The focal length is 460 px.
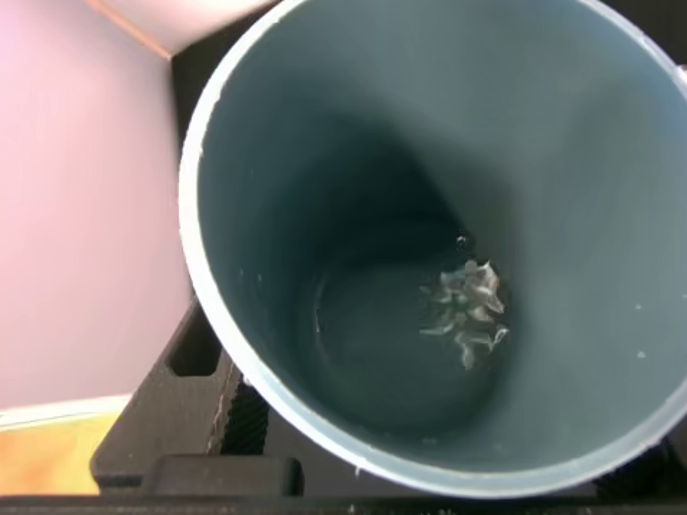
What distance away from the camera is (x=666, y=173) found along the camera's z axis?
6.9 cm

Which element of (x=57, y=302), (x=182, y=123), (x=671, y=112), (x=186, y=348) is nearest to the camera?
(x=671, y=112)

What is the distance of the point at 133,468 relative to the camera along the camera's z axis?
6.9 cm

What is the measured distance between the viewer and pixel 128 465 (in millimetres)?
70

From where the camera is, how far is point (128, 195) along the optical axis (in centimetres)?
46.8

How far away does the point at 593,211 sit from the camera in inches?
3.40

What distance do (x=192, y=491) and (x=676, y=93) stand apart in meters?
0.09

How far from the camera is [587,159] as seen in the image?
84 millimetres

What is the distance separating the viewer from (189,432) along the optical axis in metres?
0.07

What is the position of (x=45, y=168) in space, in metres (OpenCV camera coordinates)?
(-0.261, -0.079, 0.415)

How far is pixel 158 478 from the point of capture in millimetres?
66

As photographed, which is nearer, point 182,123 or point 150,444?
point 150,444

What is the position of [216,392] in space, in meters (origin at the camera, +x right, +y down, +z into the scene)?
(-0.021, 0.023, 0.079)

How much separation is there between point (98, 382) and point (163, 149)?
0.26 meters

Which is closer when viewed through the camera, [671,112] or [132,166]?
[671,112]

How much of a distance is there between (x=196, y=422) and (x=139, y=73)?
546mm

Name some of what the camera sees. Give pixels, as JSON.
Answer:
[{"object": "tumbler", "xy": [344, 186]}]

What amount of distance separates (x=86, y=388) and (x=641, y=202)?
17.41 inches
